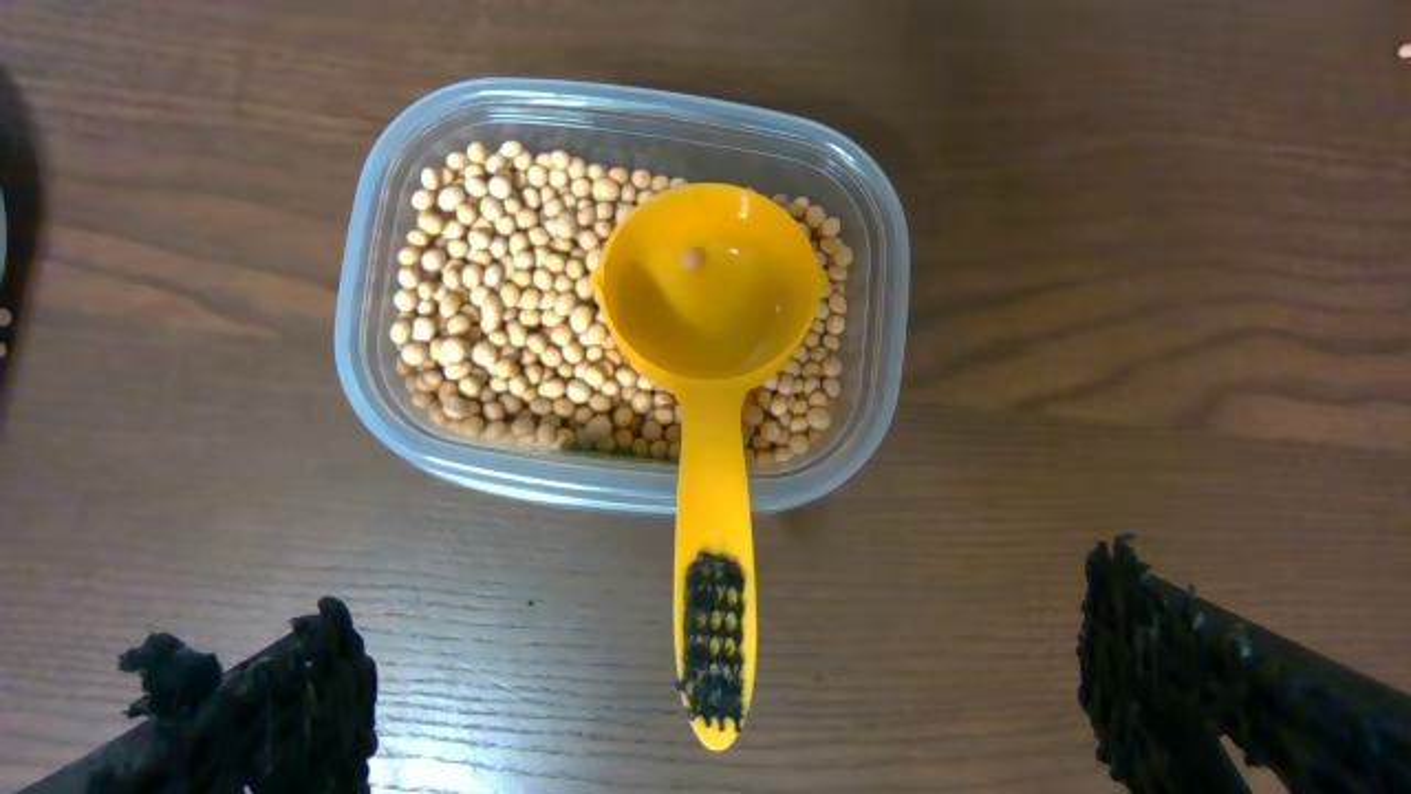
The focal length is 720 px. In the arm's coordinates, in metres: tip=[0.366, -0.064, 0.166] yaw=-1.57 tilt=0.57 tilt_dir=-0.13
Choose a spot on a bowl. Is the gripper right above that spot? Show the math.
Bowl: at (702, 140)
Where the gripper would land: (669, 573)
Offset right in the picture ≈ 0.009 m
Offset up in the picture ≈ 0.131 m
Picture right, in the arm's axes = (cos(yaw), sin(yaw)) = (cos(-1.57), sin(-1.57)) = (0.001, -1.000)
Picture up, in the arm's axes = (-sin(yaw), cos(yaw)) = (1.000, 0.001)
Move = offset right × picture right + offset up × picture up = 0.009 × (0.001, -1.000) + 0.131 × (1.000, 0.001) = (0.131, -0.009) m
New position = tip + move = (0.366, -0.064) + (0.131, -0.009) = (0.497, -0.073) m
Distance to move = √(0.131² + (-0.009)²) = 0.131 m
Lined up (within 0.02 m)? 0.131 ≥ 0.02, so no
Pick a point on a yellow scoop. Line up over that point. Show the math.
Yellow scoop: at (708, 279)
Where the gripper would land: (669, 573)
Offset right in the picture ≈ 0.013 m
Offset up in the picture ≈ 0.091 m
Picture right, in the arm's axes = (cos(yaw), sin(yaw)) = (cos(-1.57), sin(-1.57)) = (0.001, -1.000)
Picture up, in the arm's axes = (-sin(yaw), cos(yaw)) = (1.000, 0.001)
Move = offset right × picture right + offset up × picture up = 0.013 × (0.001, -1.000) + 0.091 × (1.000, 0.001) = (0.091, -0.013) m
New position = tip + move = (0.366, -0.064) + (0.091, -0.013) = (0.457, -0.077) m
Distance to move = √(0.091² + (-0.013)²) = 0.092 m
Already lined up (within 0.02 m)? 0.092 ≥ 0.02, so no
